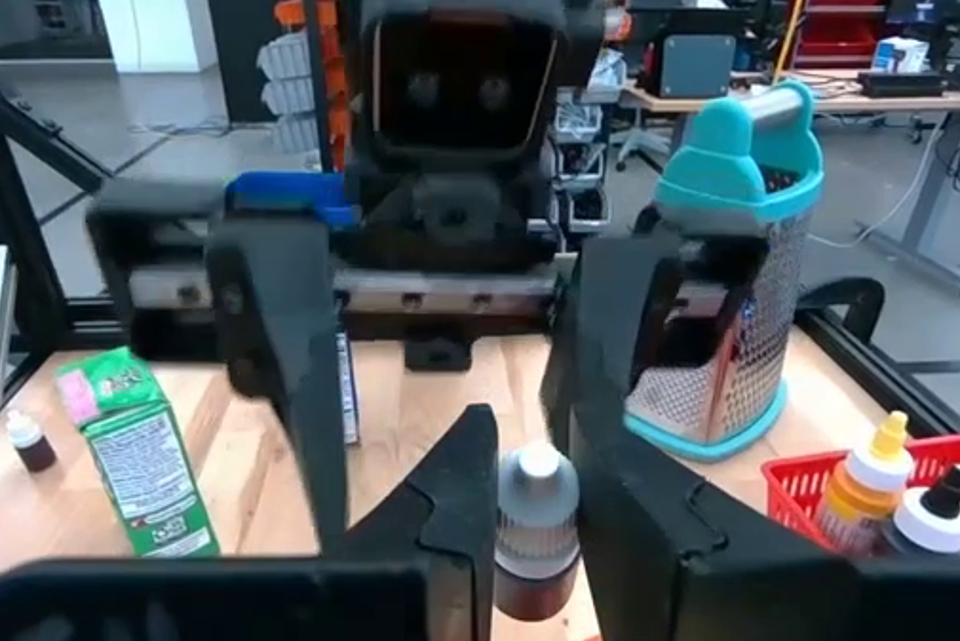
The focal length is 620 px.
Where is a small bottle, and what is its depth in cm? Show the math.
Position in the image: (33, 446)
Edges: (11, 411), (45, 468)
Span in the image = √((45 − 11)² + (468 − 411)²) = 66 px
Physical span ≈ 4.7 cm
Depth = focal length × physical span / span in the image = 620 × 4.7 / 66 = 44.2 cm
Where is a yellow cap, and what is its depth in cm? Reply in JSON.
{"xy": [890, 434], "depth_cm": 30.9}
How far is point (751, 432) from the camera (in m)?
0.461
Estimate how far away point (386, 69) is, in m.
0.157
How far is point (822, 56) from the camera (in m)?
3.739
